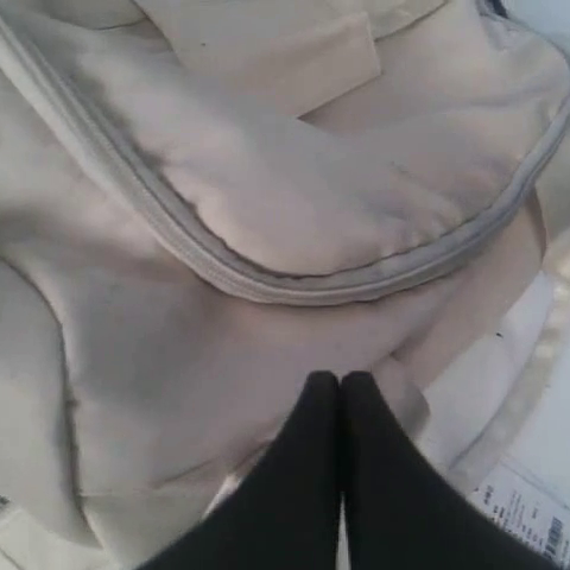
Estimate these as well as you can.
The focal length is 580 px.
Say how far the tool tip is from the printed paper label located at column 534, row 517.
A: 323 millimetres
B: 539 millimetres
A
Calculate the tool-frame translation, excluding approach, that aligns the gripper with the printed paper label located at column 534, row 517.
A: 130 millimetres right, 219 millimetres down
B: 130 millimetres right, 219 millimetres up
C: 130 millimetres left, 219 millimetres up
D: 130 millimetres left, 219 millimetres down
A
